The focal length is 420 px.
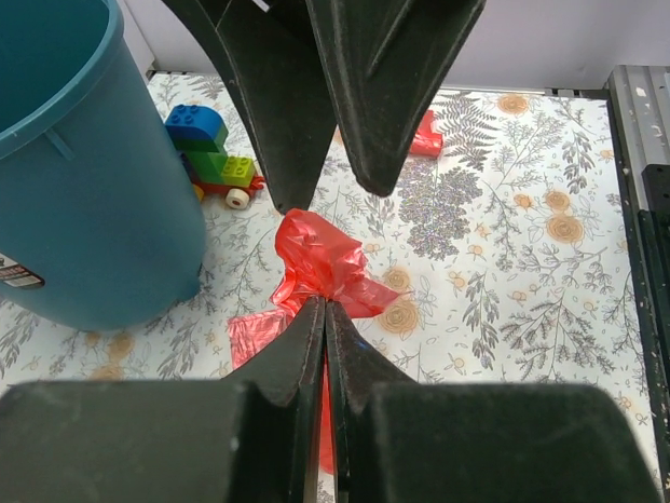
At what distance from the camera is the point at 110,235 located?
33.6 centimetres

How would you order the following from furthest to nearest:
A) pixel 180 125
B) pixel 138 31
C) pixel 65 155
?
pixel 138 31 > pixel 180 125 > pixel 65 155

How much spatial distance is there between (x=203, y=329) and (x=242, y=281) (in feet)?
0.226

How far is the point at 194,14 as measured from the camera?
16.8 centimetres

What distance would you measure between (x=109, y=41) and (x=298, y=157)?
187 millimetres

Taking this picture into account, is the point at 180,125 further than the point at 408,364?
Yes

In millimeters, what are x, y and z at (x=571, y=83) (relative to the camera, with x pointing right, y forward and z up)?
(360, 646, 255)

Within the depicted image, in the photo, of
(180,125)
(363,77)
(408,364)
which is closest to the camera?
(363,77)

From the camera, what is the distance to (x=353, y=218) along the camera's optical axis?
51.9 cm

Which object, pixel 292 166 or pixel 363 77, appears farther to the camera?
pixel 292 166

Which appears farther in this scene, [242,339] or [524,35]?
[524,35]

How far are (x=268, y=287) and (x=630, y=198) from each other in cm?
43.9

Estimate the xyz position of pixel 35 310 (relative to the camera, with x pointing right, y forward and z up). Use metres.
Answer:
(-0.273, 0.376, -0.053)

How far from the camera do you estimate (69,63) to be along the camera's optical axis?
0.388m

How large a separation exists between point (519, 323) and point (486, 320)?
0.108 ft

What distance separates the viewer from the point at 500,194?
0.518m

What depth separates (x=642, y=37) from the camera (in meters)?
0.579

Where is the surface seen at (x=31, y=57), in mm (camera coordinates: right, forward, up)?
(-279, 383, 178)

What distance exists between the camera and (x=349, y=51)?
0.410ft

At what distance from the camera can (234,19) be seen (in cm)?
16.9

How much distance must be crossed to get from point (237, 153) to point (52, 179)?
34.5 cm

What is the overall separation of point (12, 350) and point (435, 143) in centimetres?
55.6

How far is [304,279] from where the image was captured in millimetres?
145
